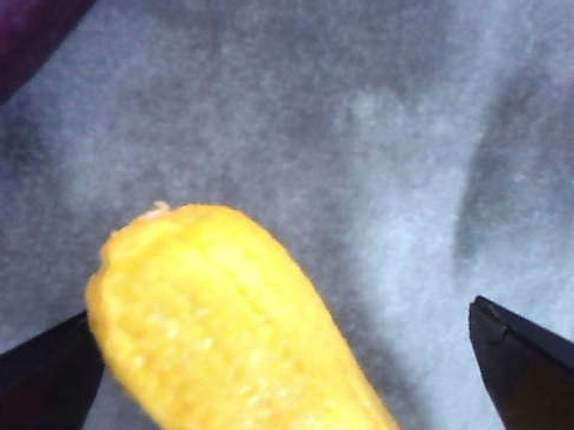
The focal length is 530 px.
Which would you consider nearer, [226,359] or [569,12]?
[226,359]

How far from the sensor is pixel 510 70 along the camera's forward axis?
146 millimetres

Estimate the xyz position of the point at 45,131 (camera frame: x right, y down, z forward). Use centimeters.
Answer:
(-5.8, -2.0, 12.9)

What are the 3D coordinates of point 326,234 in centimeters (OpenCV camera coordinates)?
(1.1, 0.5, 14.5)

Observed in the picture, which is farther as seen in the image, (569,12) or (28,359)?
(569,12)

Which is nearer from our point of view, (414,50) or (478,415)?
(478,415)

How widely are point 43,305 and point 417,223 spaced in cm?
10.1

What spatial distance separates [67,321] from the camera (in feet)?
0.357

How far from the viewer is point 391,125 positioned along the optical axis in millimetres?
143

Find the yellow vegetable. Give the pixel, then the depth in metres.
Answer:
(250, 373), 0.107 metres

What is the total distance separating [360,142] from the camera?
143mm

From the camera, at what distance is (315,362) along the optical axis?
11.4 cm

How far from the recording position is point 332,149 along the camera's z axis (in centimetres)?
14.2

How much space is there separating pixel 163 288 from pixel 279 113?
58 mm

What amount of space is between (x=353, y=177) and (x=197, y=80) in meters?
0.048

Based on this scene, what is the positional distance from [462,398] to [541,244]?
7.0cm

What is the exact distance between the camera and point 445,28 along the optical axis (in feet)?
0.463

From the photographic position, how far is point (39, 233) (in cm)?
13.3
